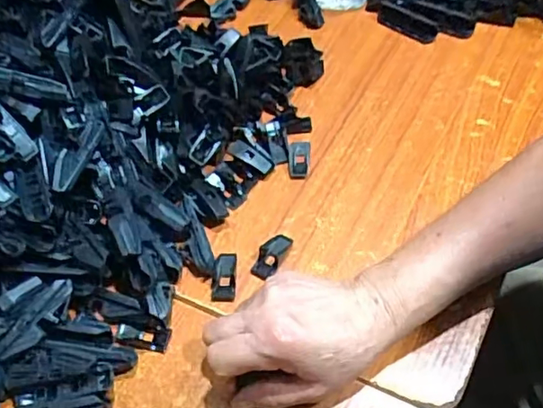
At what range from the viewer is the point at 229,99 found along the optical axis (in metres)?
0.541

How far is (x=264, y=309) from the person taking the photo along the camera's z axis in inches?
14.07

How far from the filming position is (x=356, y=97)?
1.872 ft

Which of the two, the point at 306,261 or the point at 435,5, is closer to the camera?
the point at 306,261

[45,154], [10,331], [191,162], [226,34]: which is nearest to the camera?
[10,331]

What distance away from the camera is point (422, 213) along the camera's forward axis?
471mm

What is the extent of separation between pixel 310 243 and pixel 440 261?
118 millimetres

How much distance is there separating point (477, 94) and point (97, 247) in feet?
1.263

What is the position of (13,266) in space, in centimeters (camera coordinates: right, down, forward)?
(-19.5, 4.8, 41.9)

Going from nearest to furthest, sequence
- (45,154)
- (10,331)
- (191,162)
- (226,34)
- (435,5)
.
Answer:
(10,331) < (45,154) < (191,162) < (226,34) < (435,5)

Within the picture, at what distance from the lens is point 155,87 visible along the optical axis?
50.8 cm

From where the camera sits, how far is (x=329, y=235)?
46.2 centimetres

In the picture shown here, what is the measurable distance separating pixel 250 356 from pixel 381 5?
45.6 centimetres

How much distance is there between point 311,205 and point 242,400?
18.4 centimetres

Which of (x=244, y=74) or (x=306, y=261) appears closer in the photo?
(x=306, y=261)

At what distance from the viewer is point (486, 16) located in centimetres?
62.2

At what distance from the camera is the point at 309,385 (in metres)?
0.355

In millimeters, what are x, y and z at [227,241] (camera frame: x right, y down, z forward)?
(-36, 32, 466)

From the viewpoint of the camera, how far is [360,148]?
0.524 m

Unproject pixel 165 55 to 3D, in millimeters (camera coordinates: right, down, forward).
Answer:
(-109, -152, 591)

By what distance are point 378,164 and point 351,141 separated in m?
0.038

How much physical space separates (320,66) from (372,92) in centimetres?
6.2

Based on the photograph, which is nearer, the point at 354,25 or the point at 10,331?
the point at 10,331
